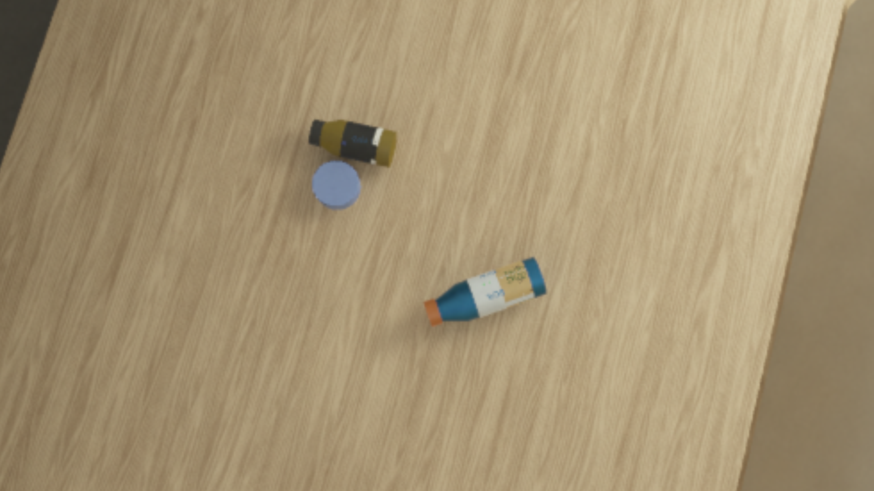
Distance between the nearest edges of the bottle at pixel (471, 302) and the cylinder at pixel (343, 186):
14.3 cm
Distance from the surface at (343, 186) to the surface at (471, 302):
20.1 cm
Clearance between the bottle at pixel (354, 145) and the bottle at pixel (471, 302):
15.5 cm
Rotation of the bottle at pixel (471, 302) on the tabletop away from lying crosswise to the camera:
19°
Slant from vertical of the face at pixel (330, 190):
90°
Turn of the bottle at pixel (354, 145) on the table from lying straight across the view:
13°
